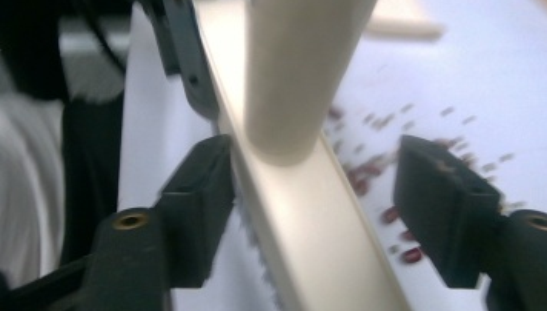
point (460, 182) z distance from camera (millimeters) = 75
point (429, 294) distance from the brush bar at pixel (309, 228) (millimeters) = 152
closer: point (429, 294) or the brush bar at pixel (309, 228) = brush bar at pixel (309, 228)
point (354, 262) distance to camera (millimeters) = 80
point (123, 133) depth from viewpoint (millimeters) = 239
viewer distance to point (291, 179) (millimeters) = 91
